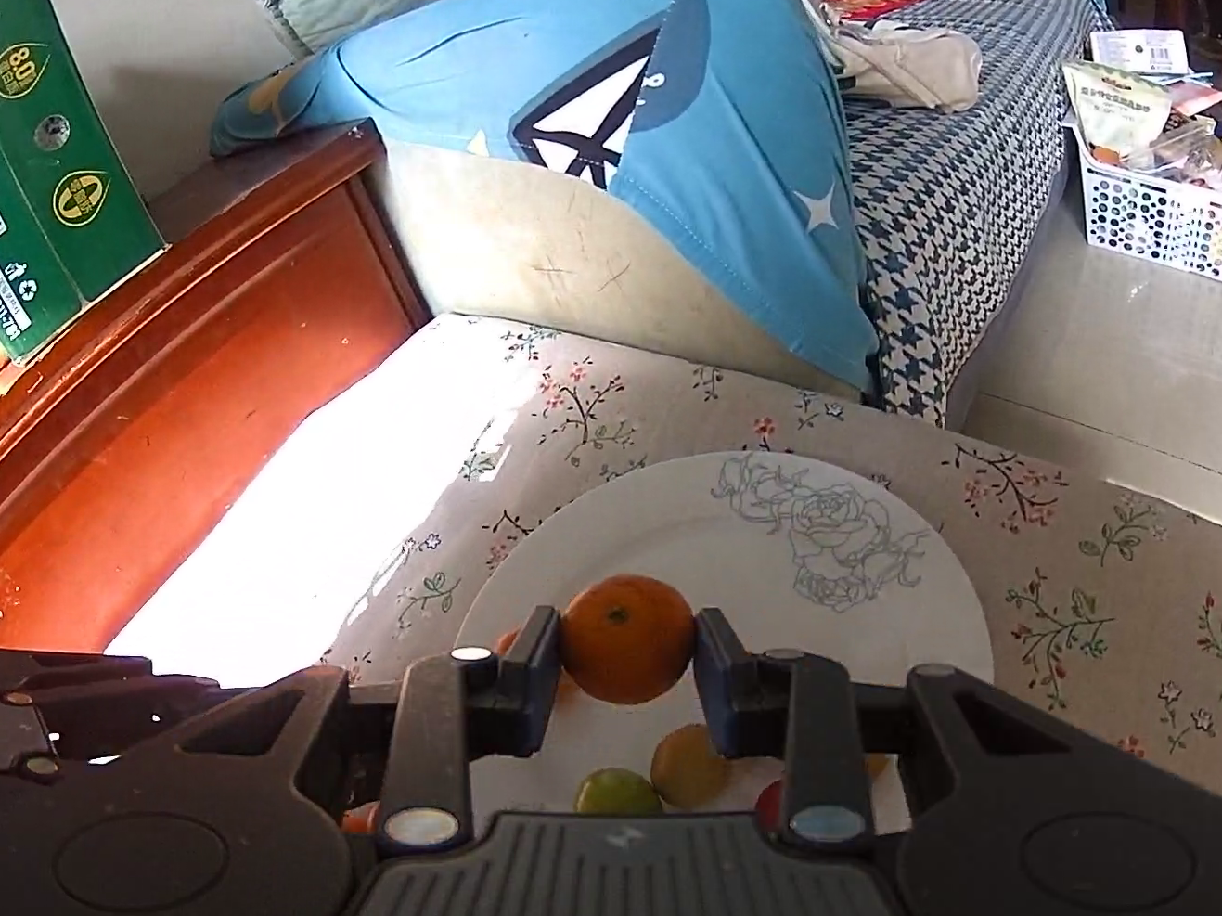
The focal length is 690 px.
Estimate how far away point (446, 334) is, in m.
0.465
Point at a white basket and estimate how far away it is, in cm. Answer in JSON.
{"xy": [1197, 229], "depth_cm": 73.0}
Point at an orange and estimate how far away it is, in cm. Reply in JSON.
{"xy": [630, 631], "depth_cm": 13.3}
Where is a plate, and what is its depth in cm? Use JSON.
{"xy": [805, 551], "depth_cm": 26.9}
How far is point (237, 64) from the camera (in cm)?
59.3
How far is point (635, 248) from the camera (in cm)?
34.1
